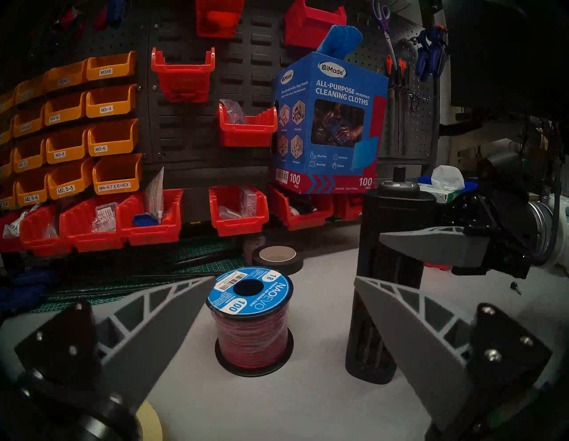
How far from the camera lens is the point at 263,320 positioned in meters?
0.203

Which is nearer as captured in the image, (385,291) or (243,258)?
(385,291)

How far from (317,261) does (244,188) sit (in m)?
0.231

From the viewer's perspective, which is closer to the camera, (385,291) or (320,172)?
(385,291)

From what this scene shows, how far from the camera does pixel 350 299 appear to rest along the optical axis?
0.351 meters

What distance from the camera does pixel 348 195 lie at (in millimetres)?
468

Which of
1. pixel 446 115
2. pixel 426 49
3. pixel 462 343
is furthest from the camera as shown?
pixel 446 115

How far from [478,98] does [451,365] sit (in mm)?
744

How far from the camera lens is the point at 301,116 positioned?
36.2 cm

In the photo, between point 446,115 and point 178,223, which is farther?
point 446,115

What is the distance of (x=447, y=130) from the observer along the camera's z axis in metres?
0.712

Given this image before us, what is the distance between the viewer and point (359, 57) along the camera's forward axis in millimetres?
567

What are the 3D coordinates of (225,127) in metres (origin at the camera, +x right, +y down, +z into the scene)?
(-0.100, -0.162, 0.363)

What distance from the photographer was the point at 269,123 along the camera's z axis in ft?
1.337

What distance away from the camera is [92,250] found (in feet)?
1.068

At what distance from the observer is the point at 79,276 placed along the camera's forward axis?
0.375 meters

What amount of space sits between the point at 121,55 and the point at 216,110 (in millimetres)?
245

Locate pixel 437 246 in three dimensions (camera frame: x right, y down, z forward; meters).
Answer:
(0.109, 0.018, 0.143)

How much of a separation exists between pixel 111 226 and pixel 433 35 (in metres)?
1.005

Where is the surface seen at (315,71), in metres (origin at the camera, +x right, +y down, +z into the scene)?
(0.051, -0.241, 0.326)

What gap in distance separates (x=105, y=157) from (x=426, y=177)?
36.43 inches

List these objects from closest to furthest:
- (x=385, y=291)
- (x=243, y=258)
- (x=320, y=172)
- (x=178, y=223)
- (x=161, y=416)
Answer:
(x=385, y=291), (x=161, y=416), (x=178, y=223), (x=320, y=172), (x=243, y=258)

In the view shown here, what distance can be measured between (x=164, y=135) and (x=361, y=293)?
0.530 meters
